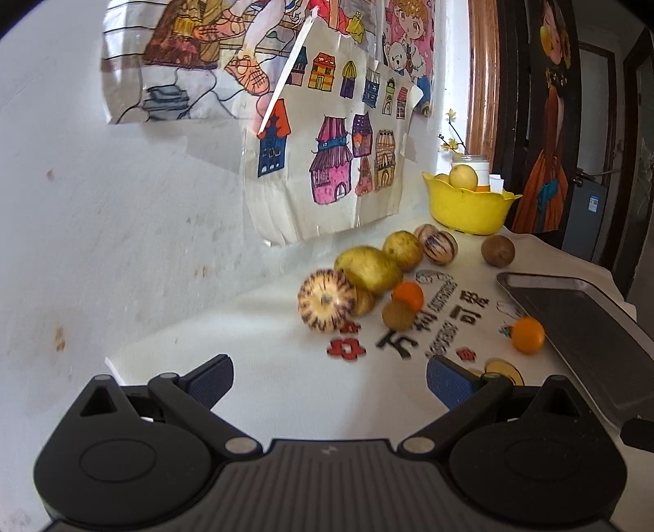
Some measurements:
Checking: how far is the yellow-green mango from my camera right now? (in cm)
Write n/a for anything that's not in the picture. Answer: 28.6
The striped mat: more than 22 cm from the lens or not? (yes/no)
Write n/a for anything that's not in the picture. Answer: n/a
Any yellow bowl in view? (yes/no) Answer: Yes
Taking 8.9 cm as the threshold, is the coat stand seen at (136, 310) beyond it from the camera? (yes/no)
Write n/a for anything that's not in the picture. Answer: n/a
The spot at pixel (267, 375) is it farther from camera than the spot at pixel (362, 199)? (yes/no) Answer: No
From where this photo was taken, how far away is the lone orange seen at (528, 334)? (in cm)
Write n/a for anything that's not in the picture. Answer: 23.0
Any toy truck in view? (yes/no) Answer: No
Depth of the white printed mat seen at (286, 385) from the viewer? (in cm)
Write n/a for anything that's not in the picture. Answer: 20.0
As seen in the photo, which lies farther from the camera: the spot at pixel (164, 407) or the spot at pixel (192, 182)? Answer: spot at pixel (192, 182)
